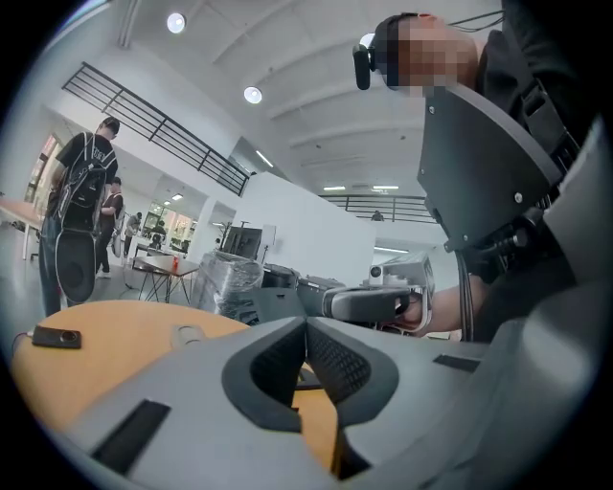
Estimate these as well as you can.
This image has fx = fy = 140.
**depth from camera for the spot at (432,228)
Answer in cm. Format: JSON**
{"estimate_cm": 376}

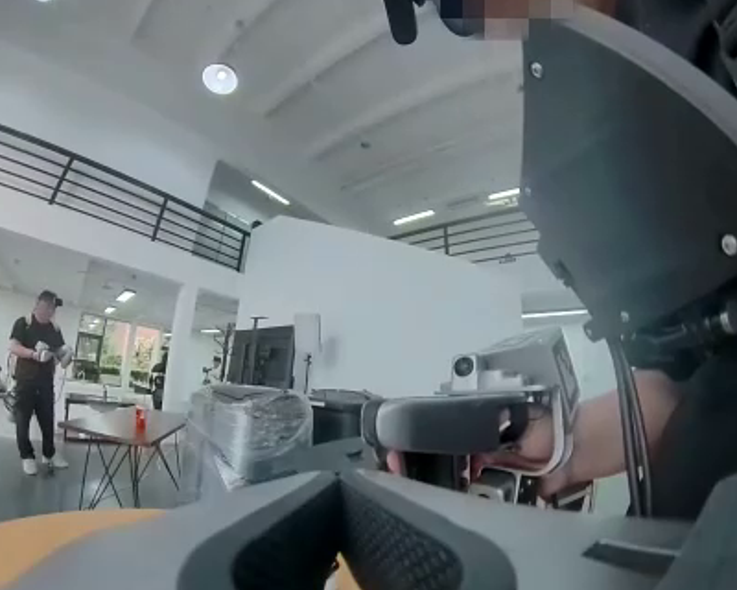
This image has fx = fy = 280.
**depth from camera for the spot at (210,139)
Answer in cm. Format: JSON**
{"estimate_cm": 523}

